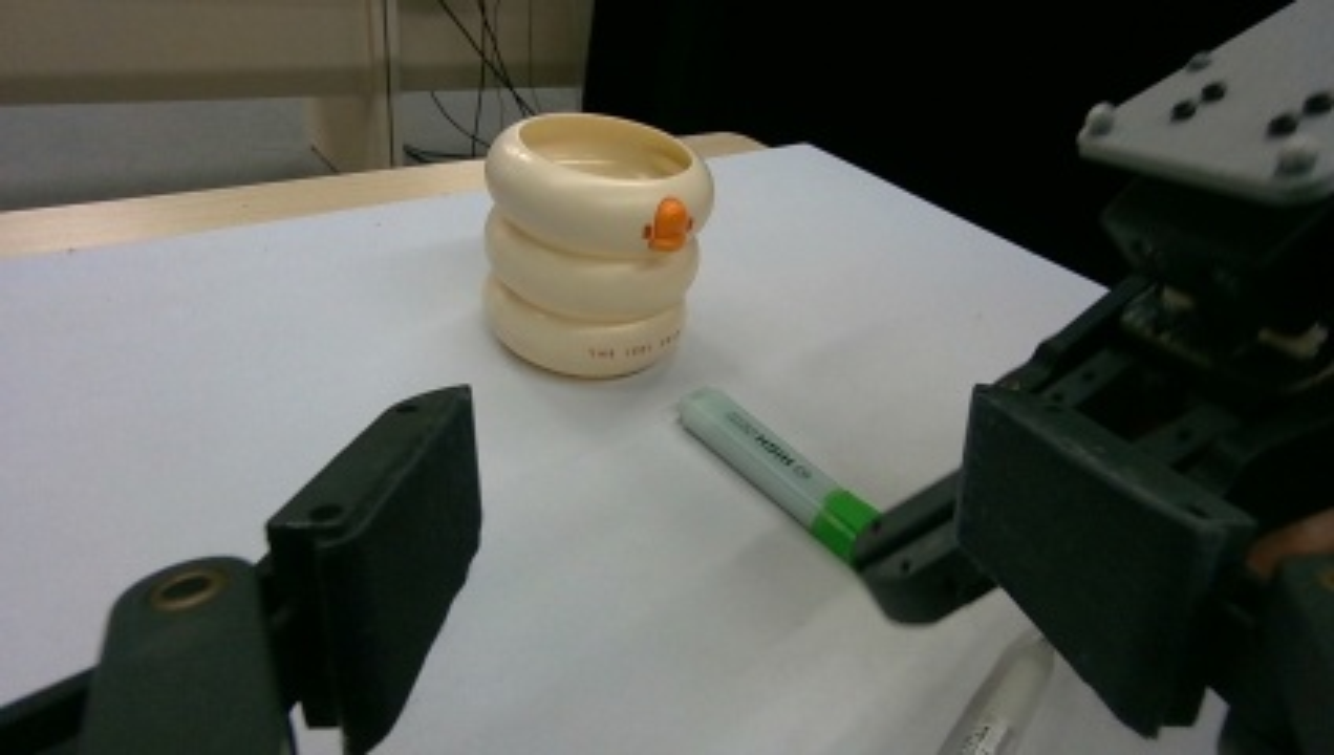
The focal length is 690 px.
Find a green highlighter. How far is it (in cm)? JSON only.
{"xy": [778, 470], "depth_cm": 28.4}
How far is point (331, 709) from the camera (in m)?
0.068
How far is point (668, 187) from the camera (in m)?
0.281
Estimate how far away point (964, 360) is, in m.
0.412
